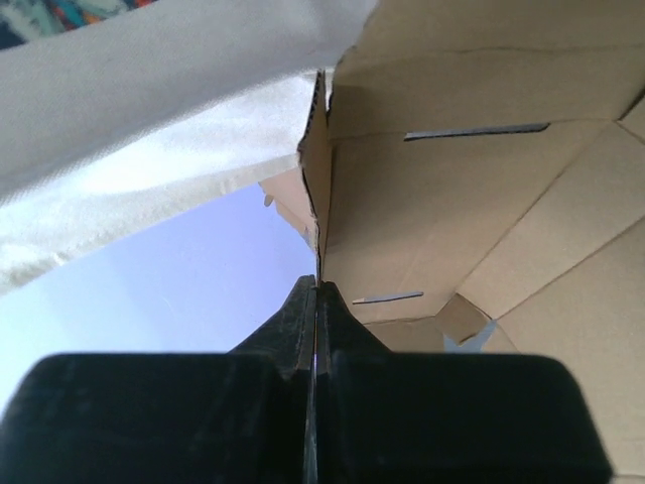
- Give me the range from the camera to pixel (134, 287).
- 78.5 centimetres.
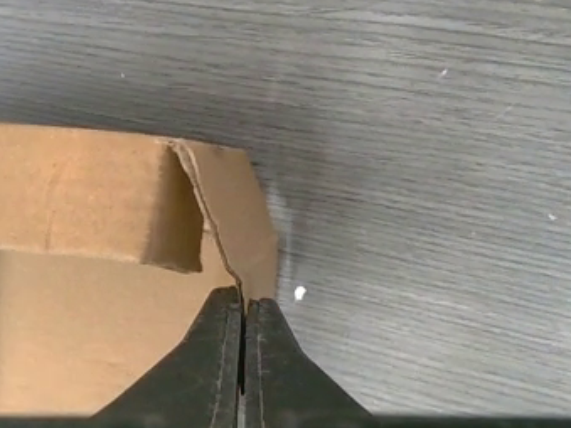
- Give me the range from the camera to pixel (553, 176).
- 19.5 centimetres.
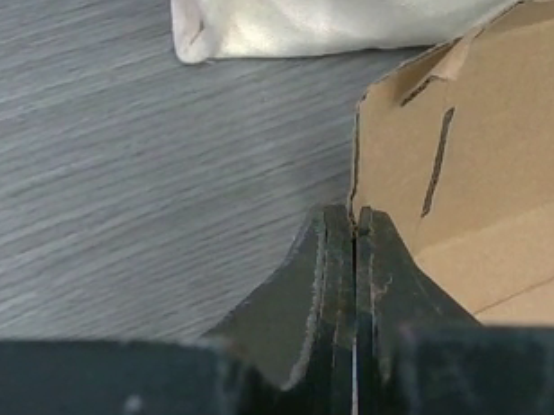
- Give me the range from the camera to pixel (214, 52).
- 24.9 centimetres.
